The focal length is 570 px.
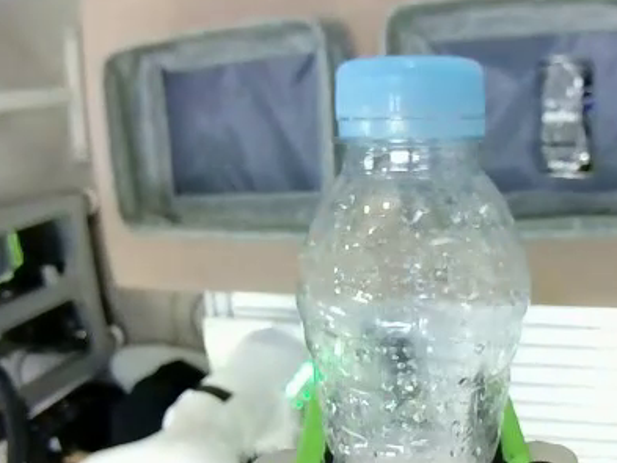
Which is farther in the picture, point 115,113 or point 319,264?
point 115,113

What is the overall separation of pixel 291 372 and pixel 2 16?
2.019m

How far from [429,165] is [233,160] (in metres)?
0.601

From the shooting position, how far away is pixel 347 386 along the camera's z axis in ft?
0.348

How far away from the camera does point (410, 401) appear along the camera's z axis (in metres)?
0.103

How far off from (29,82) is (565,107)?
2.060 m

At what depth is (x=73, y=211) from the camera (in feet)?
5.978

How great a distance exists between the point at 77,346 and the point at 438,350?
201.3 centimetres

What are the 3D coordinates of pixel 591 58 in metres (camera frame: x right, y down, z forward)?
(0.268, -0.173, 0.496)

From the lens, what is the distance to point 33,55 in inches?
77.12

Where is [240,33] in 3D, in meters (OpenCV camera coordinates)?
(-0.075, -0.210, 0.589)

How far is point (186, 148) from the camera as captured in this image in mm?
709

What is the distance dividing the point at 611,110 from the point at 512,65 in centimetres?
10.8

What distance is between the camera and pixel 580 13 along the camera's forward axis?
1.581 ft

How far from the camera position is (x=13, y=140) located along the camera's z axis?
2.081 meters

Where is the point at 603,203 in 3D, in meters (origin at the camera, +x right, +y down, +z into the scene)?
(0.291, -0.031, 0.521)

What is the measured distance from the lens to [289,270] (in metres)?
0.694

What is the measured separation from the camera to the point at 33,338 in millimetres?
1856

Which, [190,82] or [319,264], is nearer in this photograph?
[319,264]

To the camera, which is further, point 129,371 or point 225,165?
point 129,371

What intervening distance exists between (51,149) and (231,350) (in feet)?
4.744

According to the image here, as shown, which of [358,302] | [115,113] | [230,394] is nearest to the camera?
[358,302]

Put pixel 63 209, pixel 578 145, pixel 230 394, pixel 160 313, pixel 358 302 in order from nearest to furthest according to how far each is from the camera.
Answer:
pixel 358 302, pixel 578 145, pixel 230 394, pixel 63 209, pixel 160 313
